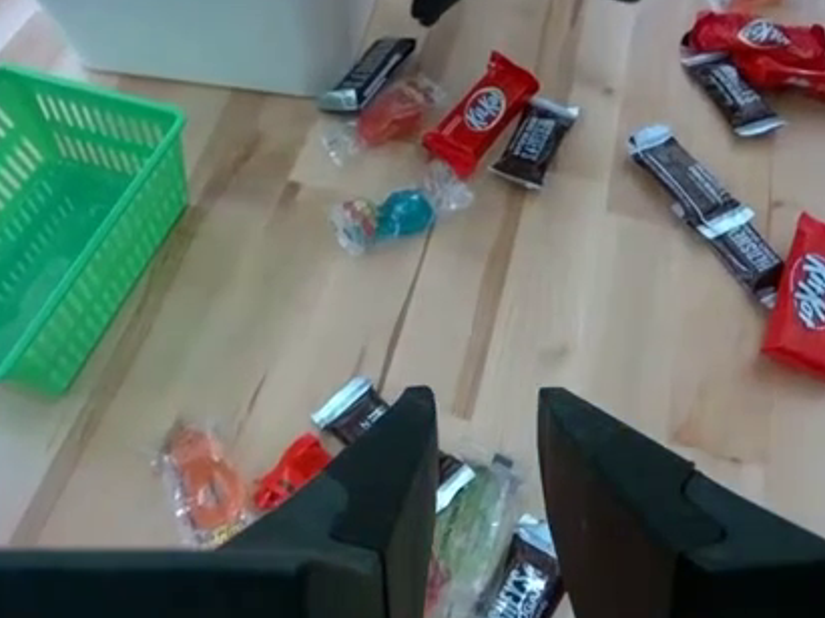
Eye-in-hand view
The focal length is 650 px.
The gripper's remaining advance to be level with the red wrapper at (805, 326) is 19.0 centimeters.
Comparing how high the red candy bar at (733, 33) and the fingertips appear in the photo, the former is higher.
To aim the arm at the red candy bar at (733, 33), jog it 18.1 centimeters right and 7.5 centimeters up.
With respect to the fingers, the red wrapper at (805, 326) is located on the right.
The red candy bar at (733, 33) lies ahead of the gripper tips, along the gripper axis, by 34.5 centimeters.
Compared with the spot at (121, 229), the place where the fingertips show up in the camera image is lower.
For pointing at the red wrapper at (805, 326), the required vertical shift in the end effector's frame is down.
